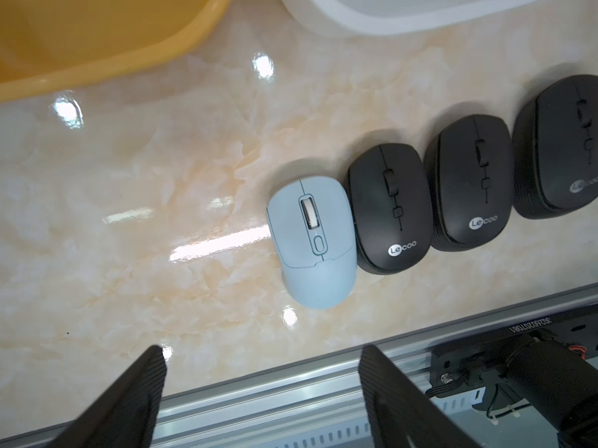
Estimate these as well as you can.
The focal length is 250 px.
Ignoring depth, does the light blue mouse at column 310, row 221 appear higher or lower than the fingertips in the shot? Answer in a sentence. The light blue mouse at column 310, row 221 is higher in the shot.
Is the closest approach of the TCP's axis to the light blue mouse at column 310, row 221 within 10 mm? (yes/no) No.
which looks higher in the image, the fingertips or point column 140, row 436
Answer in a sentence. The fingertips are higher in the image.
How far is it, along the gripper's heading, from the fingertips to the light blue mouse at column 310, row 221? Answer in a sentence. In the gripper's forward direction, the gap from the tips to the light blue mouse at column 310, row 221 measures 0.087 m.
